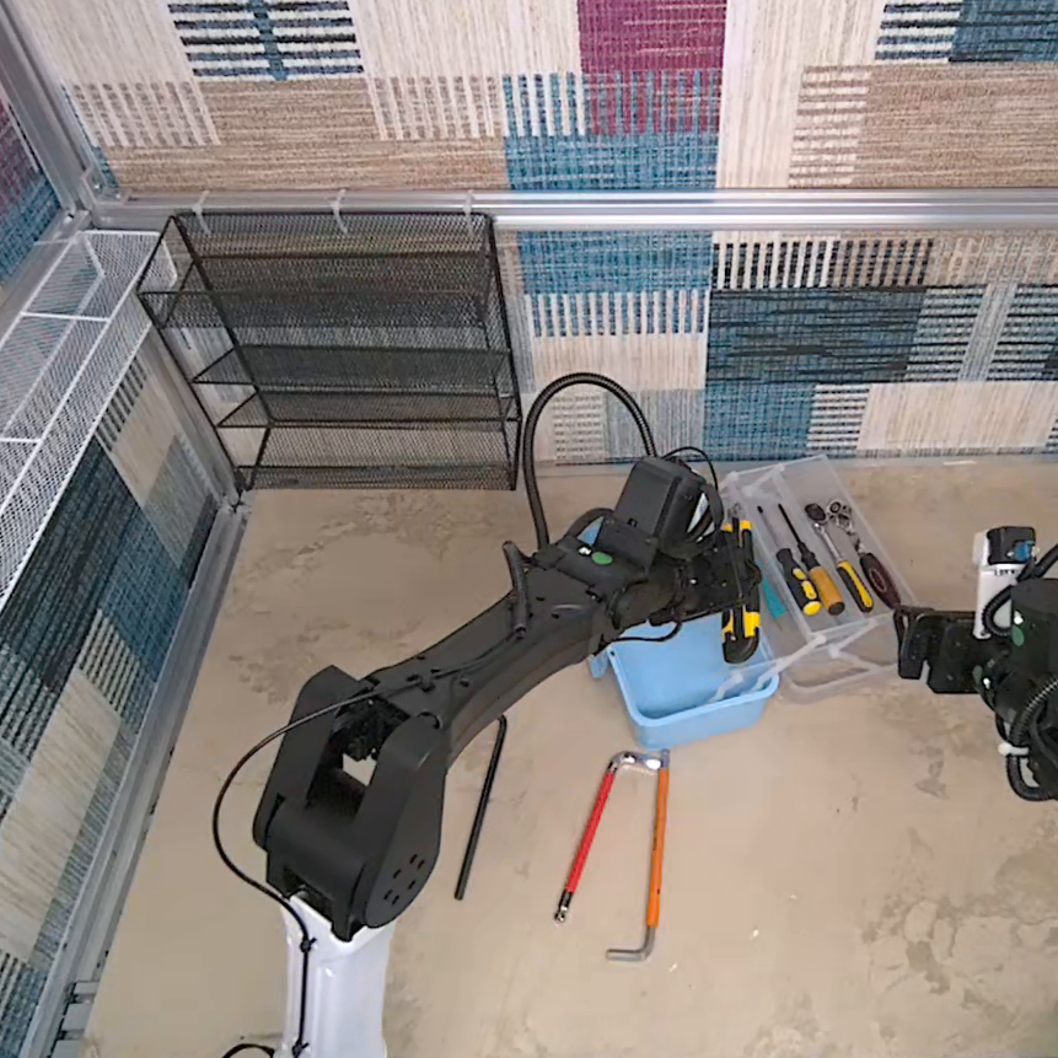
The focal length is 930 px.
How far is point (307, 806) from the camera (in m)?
0.528
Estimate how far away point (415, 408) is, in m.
1.188
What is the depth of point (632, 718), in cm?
91.7
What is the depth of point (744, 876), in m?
0.887
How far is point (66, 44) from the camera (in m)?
0.846
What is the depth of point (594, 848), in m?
0.912
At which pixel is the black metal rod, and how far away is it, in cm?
(461, 882), 89.0 cm
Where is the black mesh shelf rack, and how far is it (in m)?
(326, 352), 1.125 m
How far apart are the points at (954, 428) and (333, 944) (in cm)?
100.3
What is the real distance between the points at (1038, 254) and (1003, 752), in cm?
64.8
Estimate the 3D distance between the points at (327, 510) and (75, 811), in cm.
44.7
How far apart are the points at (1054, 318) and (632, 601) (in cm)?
73.5
